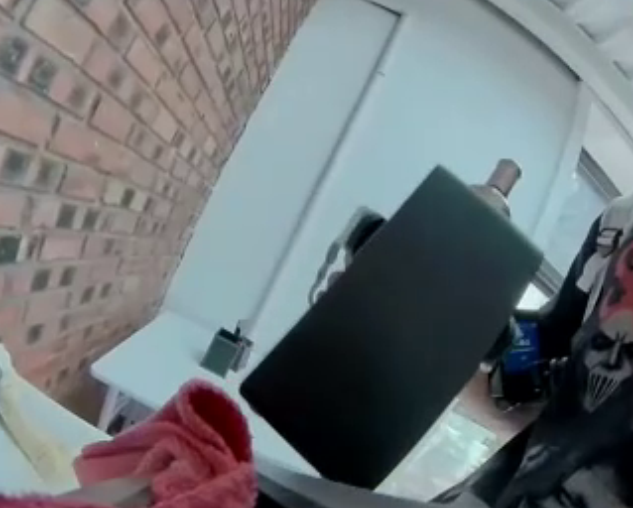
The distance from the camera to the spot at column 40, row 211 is 342 mm.
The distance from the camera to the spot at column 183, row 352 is 826 mm.
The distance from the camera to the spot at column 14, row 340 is 346 mm.
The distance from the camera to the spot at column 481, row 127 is 1276 mm.
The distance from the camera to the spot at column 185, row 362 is 772 mm.
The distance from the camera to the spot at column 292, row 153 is 1203 mm.
